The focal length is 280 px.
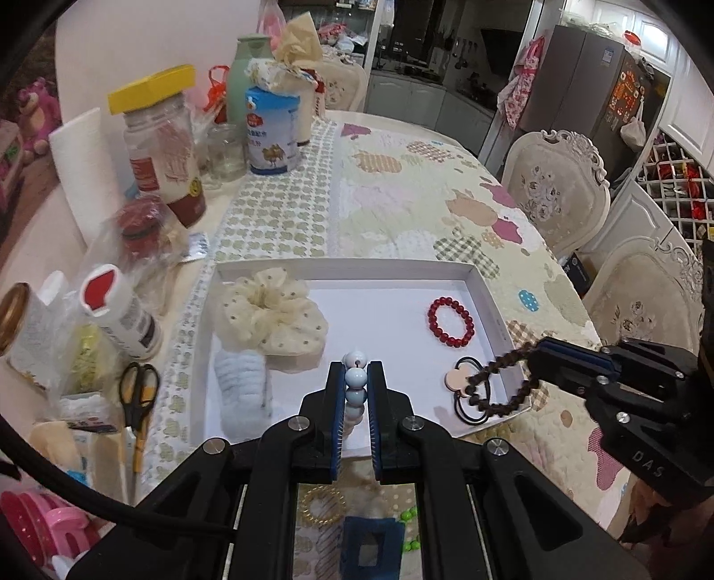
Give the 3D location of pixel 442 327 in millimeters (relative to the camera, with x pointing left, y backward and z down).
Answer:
(-103, -318, 33)

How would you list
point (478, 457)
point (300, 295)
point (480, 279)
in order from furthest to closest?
point (480, 279) > point (300, 295) > point (478, 457)

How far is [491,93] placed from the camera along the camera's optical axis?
2.01 m

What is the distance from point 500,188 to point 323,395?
724 mm

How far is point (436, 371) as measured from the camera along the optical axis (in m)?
0.28

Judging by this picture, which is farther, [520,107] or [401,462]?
[520,107]

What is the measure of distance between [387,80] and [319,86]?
110.01 inches

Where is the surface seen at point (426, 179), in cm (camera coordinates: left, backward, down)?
(-15.3, -54.7, -26.4)

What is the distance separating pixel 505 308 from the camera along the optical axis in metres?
0.36

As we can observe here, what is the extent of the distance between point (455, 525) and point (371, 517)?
20.8 centimetres

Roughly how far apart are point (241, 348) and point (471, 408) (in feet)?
0.79

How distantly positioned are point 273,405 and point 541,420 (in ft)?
1.02

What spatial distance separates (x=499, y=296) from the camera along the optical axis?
0.37 meters

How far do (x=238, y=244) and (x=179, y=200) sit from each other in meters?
0.12

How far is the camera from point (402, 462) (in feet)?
0.21

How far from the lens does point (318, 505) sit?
0.19 meters

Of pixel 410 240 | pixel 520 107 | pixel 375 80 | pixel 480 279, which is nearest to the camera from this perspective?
pixel 480 279

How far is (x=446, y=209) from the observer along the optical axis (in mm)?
483

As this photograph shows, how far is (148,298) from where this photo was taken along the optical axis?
0.878ft

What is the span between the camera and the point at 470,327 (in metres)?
0.32

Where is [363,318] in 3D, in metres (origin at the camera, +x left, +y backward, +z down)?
(-0.007, -0.310, 0.021)

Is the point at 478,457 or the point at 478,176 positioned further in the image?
the point at 478,176

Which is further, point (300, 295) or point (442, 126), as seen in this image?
point (442, 126)
